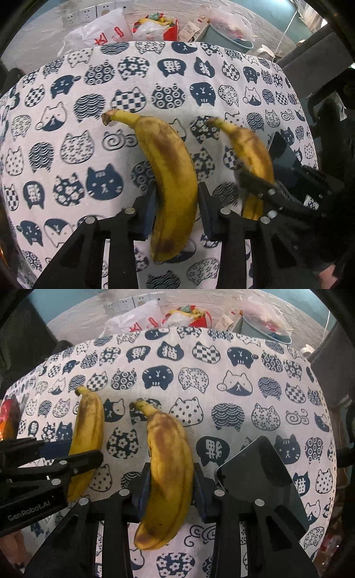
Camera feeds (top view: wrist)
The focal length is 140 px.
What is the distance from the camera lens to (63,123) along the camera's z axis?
0.374 feet

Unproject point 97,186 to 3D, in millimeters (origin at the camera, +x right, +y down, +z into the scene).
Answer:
(-79, 37, 116)

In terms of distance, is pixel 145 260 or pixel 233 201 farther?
pixel 233 201

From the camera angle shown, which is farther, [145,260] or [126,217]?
[145,260]

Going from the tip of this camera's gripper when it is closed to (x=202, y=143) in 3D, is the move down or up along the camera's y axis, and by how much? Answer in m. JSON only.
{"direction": "up", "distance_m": 0.042}

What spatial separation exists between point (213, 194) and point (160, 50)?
7.96 inches

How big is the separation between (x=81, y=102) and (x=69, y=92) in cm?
2.8

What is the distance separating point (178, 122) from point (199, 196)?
8.8 centimetres

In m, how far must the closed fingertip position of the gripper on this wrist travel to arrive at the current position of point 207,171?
0.044

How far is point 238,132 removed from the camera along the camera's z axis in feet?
0.444

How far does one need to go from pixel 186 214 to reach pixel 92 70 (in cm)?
19.4

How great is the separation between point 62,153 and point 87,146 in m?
0.033

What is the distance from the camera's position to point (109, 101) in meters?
0.135

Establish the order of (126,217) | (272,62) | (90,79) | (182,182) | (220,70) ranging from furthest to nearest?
1. (272,62)
2. (220,70)
3. (90,79)
4. (182,182)
5. (126,217)

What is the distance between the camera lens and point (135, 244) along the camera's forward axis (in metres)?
0.112

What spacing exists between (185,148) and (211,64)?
0.149m

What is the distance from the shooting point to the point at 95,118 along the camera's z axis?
12.8 cm

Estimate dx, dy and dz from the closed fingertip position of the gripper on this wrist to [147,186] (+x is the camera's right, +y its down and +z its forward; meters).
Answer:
(-0.029, 0.002, 0.002)

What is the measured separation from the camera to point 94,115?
128mm

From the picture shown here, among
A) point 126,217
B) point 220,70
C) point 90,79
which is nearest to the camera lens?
point 126,217

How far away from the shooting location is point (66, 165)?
0.354 feet

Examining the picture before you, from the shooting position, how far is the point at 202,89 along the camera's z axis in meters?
0.168

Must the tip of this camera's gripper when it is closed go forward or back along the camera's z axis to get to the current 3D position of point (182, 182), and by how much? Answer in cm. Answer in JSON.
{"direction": "back", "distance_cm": 2.7}

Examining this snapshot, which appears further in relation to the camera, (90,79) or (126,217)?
(90,79)

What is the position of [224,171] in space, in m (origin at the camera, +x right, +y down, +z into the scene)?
(0.058, 0.026, 0.159)

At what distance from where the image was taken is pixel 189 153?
154mm

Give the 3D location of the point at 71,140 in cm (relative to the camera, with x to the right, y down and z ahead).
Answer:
(-11.4, -1.0, 11.5)
